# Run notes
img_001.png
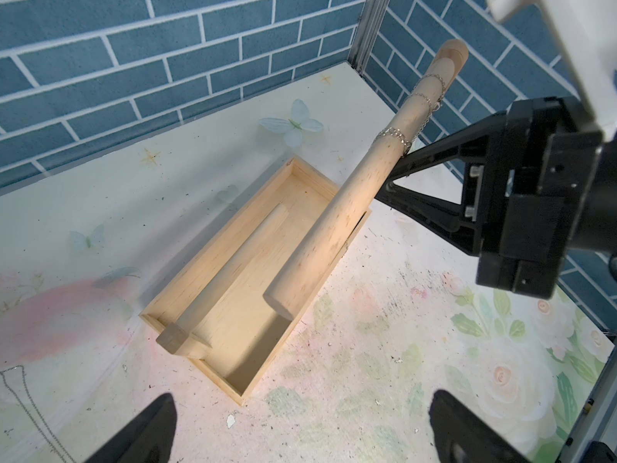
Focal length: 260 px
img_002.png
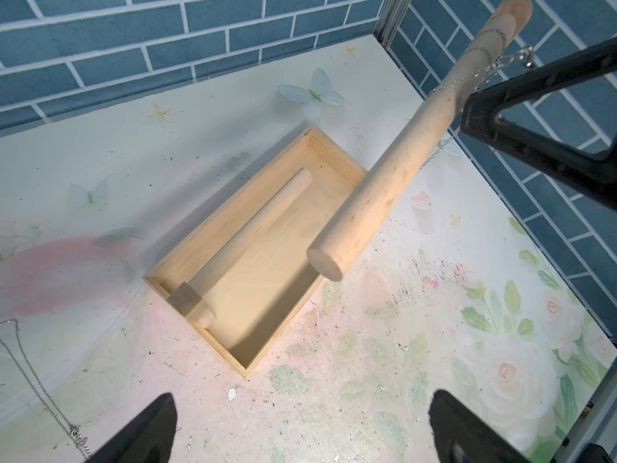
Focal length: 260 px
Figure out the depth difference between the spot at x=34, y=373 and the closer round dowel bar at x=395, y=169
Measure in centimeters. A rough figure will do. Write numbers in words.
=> Thirteen centimetres.
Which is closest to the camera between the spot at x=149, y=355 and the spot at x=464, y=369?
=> The spot at x=149, y=355.
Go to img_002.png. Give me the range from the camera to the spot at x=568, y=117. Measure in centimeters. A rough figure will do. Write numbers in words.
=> Forty-two centimetres.
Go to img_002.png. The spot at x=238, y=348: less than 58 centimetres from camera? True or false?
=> True.
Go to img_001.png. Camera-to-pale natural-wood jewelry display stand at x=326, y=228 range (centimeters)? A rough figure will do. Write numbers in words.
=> Thirteen centimetres.
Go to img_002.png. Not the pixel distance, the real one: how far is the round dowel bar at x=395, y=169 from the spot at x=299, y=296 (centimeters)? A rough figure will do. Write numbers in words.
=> Twenty-five centimetres.
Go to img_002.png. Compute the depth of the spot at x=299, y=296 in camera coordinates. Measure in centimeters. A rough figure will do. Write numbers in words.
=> Thirty-three centimetres.
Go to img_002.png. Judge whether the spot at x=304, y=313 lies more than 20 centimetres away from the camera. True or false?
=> True.
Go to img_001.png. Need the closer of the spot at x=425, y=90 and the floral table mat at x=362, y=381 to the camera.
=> The spot at x=425, y=90.
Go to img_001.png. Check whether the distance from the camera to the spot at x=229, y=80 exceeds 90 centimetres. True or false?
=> False.
